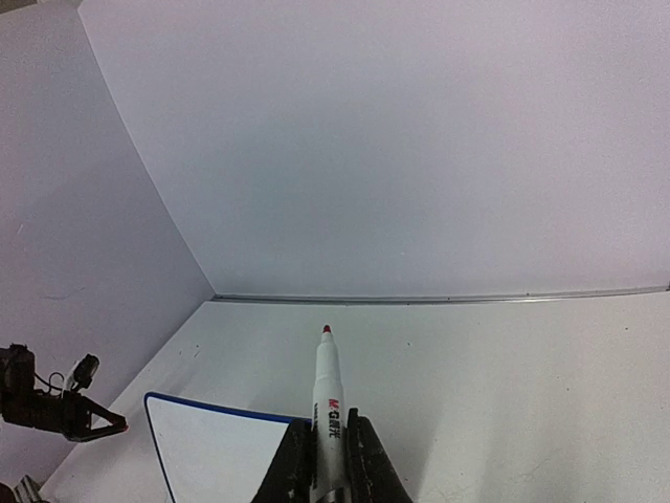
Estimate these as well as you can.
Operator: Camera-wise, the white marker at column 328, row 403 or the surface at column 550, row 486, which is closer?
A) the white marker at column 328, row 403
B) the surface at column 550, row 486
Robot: A
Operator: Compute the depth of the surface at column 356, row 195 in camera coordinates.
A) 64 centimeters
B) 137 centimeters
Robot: A
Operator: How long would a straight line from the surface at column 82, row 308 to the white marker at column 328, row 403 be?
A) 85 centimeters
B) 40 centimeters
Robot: A
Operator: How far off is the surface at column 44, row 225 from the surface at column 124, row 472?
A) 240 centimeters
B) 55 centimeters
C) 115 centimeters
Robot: B
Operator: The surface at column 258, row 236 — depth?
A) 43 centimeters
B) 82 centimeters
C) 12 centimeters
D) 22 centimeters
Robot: B
